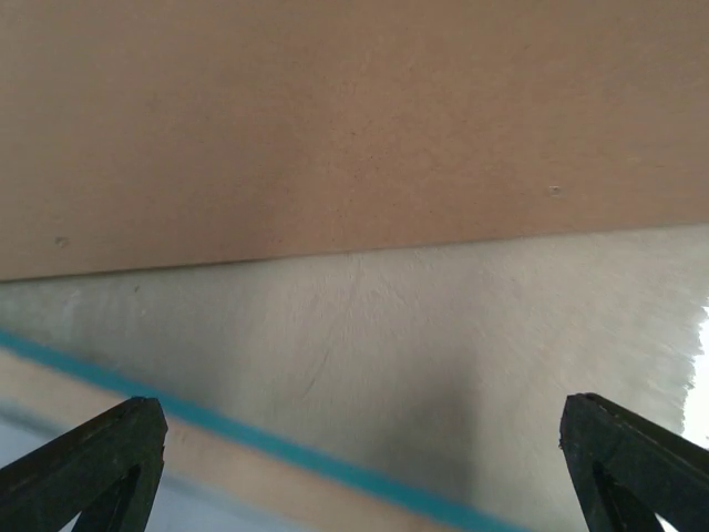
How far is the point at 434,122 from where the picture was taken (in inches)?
5.91

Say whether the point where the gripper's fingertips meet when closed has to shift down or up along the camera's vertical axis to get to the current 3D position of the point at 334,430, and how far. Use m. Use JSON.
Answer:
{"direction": "down", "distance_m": 0.019}

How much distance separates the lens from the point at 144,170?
0.563 feet

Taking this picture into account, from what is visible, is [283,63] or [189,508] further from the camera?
[283,63]

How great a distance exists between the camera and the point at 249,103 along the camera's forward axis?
0.550 feet

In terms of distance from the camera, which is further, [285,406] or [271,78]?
[271,78]

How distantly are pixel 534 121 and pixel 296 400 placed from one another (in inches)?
4.82

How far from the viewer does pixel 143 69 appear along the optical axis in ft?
0.590

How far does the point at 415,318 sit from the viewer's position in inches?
5.57

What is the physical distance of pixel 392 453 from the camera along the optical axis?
135 millimetres

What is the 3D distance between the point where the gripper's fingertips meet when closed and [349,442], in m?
0.048

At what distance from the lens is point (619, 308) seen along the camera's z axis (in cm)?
13.1

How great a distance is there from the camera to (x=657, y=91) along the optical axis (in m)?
0.139

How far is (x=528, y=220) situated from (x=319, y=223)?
7.0 centimetres

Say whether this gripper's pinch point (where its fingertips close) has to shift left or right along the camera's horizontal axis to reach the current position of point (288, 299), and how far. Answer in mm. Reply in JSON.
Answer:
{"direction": "left", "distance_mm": 25}

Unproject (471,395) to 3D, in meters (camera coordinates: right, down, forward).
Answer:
(0.036, 0.040, 0.134)

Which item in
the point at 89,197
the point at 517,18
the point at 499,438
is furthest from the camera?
the point at 89,197

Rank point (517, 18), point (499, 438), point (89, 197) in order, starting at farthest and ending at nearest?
point (89, 197), point (517, 18), point (499, 438)

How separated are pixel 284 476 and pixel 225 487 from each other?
0.021m

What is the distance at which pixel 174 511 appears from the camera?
144 millimetres

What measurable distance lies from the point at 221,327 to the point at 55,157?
0.107m

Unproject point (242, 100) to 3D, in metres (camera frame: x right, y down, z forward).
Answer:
(-0.045, -0.065, 0.169)

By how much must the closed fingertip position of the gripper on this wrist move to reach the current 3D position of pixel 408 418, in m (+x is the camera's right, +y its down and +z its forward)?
(0.015, 0.014, 0.041)

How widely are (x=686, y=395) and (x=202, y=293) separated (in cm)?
15.7

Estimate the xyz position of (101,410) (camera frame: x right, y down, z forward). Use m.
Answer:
(-0.092, 0.052, 0.156)

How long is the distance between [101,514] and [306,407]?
0.230ft

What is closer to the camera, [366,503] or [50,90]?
[366,503]
